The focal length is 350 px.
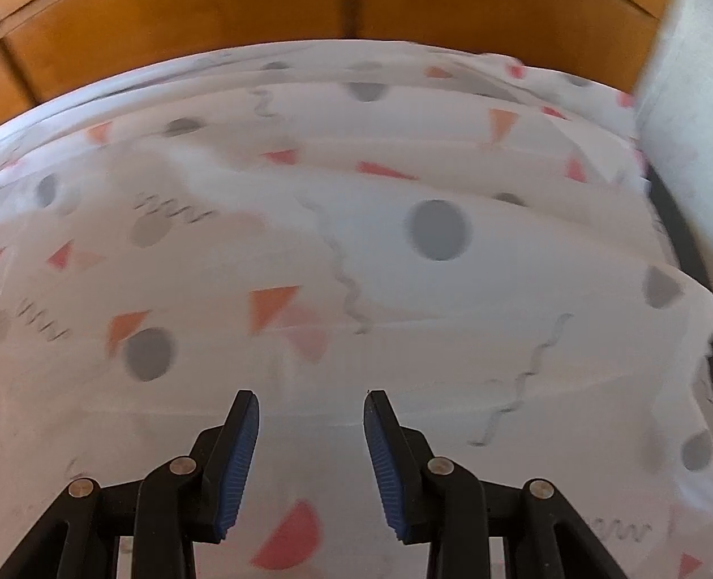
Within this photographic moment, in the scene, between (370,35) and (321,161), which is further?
(370,35)

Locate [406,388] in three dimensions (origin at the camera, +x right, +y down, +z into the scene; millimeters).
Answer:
(24, 45, 155)

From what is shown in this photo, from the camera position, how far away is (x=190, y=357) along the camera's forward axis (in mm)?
156

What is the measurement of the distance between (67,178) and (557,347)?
36.9 cm

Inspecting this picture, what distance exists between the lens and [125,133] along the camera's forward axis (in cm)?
20.3

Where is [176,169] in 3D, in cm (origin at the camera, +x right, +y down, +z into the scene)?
(-12.2, -8.6, 20.8)

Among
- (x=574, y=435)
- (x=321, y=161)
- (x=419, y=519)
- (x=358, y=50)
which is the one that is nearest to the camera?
(x=419, y=519)

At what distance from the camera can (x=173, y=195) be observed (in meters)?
0.204

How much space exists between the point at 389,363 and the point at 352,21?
310 millimetres

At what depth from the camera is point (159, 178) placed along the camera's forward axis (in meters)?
0.208

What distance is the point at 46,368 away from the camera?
0.143 meters

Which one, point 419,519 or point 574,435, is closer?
point 419,519

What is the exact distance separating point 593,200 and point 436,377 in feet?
0.665

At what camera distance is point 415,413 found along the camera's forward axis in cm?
15.0

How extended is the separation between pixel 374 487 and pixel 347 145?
202mm

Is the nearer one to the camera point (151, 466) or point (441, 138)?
point (151, 466)

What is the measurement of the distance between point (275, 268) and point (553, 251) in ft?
0.480

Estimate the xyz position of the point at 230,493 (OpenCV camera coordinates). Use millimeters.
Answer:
(-29, 48, 68)

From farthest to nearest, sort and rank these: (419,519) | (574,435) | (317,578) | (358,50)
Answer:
(358,50), (574,435), (317,578), (419,519)

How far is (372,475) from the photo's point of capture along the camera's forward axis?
0.137 meters

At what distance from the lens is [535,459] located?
0.141 metres

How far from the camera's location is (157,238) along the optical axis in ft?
0.621

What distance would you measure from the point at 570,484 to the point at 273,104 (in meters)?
0.291
